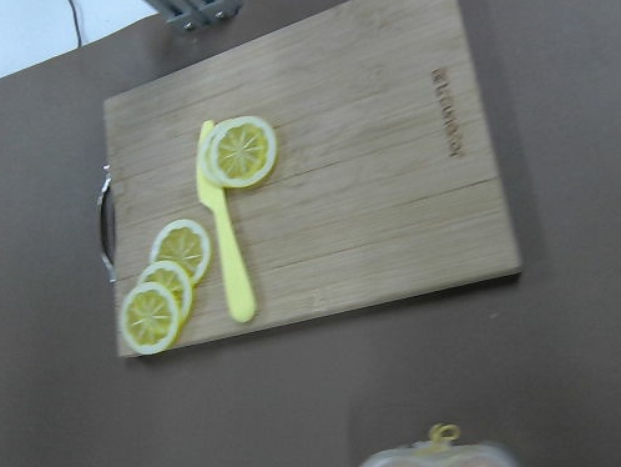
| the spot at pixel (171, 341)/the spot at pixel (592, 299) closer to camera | spot at pixel (592, 299) |
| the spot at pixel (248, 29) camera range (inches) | 20 |
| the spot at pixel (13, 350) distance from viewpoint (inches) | 20 |
